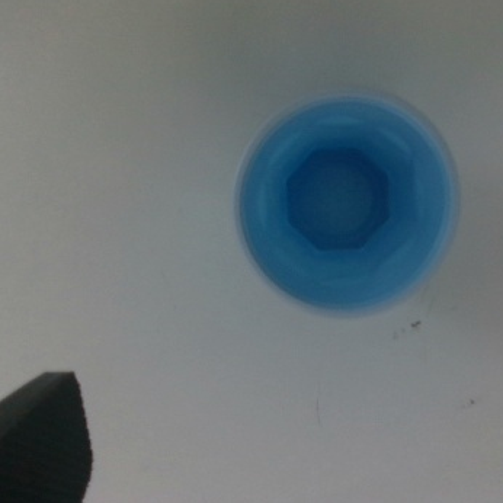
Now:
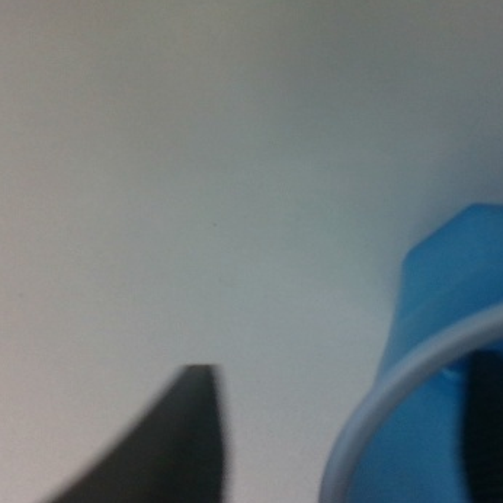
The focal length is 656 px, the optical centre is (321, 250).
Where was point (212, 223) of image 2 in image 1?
[179, 175]
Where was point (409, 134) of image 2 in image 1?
[280, 112]
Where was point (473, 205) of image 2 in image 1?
[319, 147]
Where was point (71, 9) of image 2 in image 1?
[100, 66]
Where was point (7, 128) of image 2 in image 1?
[61, 134]
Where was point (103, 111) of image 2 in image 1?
[116, 118]
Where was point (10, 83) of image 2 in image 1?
[64, 108]
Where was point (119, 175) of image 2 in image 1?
[125, 153]
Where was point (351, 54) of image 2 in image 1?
[246, 75]
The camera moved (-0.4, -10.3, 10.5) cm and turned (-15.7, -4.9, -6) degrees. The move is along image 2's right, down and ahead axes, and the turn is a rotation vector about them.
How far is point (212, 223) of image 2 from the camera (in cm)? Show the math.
Match in image 1: (179, 175)
Lens distortion: small
Without the rotation = (179, 175) rotated by (15.7, 4.9, 6) degrees = (248, -28)
Disparity in y = -28 - 223 = -251 px
Pixels from centre = -28 - 250 = -278 px
Depth = (focal length * move down - pixels from centre * move ahead) / disparity = (656 * (-10.3) - (-278) * 10.5) / (-251) = (-6756.8 - (-2919)) / (-251) = -3837.8 / (-251) = 15.3 cm
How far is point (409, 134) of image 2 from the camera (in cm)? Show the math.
Match in image 1: (280, 112)
Lens distortion: small
Without the rotation = (280, 112) rotated by (15.7, 4.9, 6) degrees = (361, -93)
Disparity in y = -93 - 134 = -227 px
Pixels from centre = -93 - 250 = -343 px
Depth = (focal length * move down - pixels from centre * move ahead) / disparity = (656 * (-10.3) - (-343) * 10.5) / (-227) = (-6756.8 - (-3601.5)) / (-227) = -3155.3 / (-227) = 13.9 cm
